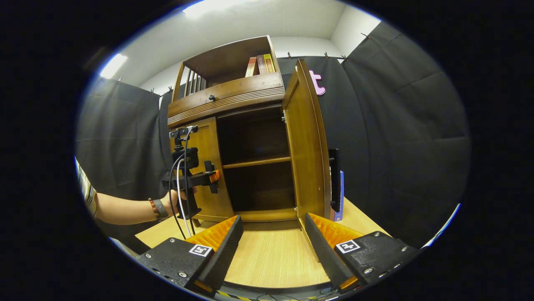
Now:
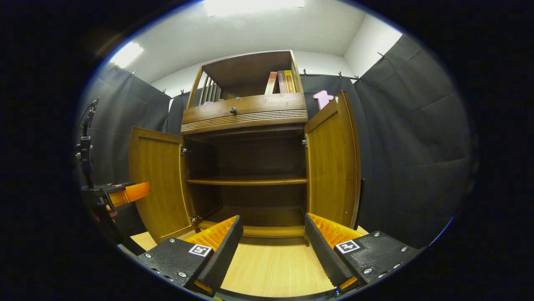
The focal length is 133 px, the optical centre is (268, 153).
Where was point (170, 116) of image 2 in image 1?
[161, 112]
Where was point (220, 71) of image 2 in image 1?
[201, 64]
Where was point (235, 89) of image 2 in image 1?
[219, 78]
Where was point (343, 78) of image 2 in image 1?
[330, 58]
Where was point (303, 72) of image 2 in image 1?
[288, 55]
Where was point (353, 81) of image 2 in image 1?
[340, 60]
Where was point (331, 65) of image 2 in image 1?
[318, 48]
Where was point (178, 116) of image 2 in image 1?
[165, 111]
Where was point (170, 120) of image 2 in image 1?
[162, 116]
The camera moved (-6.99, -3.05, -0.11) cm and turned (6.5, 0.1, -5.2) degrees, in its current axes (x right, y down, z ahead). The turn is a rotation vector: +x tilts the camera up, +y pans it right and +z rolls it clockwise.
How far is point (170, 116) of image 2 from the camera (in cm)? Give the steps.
In image 1: (161, 112)
Lens distortion: too large to triangulate
Estimated depth: about 109.9 cm
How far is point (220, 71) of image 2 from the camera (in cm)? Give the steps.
In image 1: (201, 64)
Lens distortion: too large to triangulate
Estimated depth: about 73.6 cm
